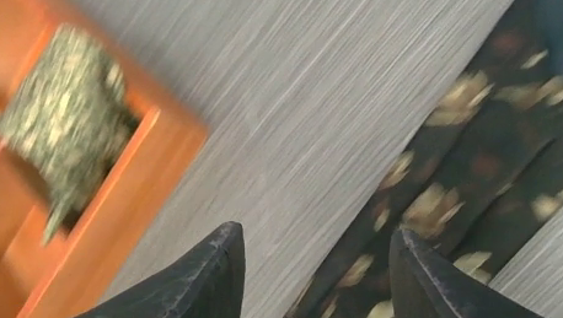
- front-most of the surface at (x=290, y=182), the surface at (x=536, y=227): surface at (x=536, y=227)
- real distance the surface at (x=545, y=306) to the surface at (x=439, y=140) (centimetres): 9.0
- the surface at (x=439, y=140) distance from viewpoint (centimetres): 25.6
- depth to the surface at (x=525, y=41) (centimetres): 24.3
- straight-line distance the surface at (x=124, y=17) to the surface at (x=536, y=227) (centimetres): 29.0
